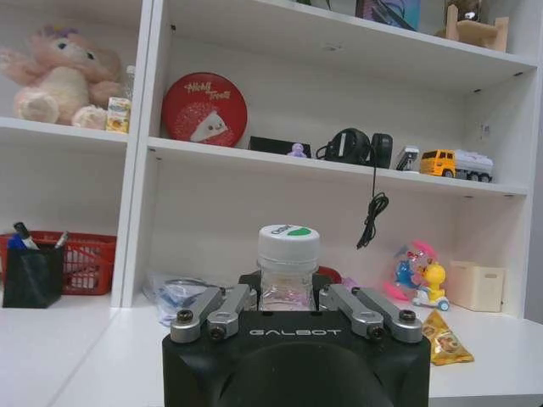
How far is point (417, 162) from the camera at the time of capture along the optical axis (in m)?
1.022

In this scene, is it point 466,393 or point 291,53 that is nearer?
point 466,393

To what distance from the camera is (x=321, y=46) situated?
2.786 ft

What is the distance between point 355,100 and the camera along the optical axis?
99.0 centimetres

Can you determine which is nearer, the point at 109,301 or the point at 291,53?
the point at 109,301

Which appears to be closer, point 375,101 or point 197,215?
point 197,215

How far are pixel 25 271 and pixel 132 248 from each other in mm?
179

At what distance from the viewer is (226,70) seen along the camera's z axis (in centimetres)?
90.5

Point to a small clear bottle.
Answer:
[288, 267]

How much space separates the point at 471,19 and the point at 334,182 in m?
0.573

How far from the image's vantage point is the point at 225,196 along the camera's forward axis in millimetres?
908

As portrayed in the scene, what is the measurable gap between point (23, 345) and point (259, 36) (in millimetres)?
792

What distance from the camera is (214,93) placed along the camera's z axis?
83.0 cm

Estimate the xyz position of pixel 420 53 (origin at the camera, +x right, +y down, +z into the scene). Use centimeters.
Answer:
(39.5, -39.0, 83.8)

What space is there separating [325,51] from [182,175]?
0.502m

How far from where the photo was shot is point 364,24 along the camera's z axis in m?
0.745

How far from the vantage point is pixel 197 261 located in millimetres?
895

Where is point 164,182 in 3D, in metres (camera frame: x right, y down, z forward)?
(-0.269, -0.062, 0.875)
